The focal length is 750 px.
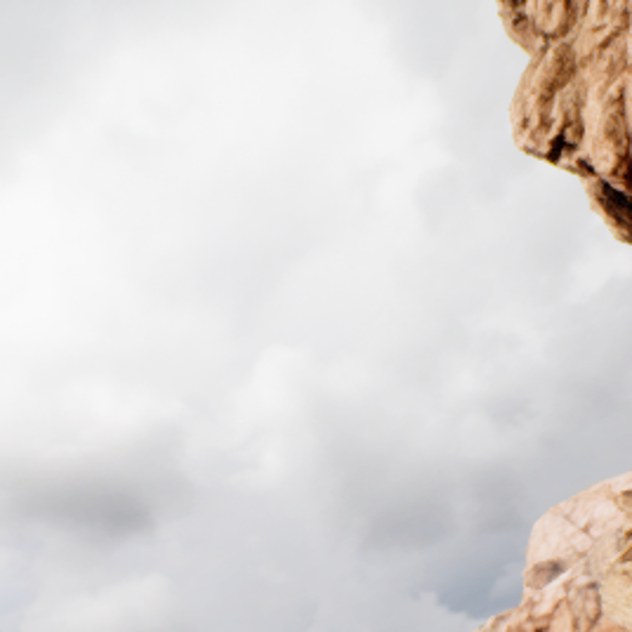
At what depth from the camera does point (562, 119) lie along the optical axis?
2173cm

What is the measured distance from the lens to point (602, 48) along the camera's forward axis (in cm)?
1972

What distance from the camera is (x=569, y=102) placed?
2150 centimetres

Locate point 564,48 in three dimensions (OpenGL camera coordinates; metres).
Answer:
(6.61, 6.96, -21.70)

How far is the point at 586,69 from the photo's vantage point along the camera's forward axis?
20.8 m

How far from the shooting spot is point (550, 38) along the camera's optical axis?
23.4m

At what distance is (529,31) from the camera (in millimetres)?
31099

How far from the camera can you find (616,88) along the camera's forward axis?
1860 cm

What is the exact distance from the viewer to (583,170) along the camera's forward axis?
21357 mm

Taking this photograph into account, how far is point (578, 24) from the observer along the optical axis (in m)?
21.5
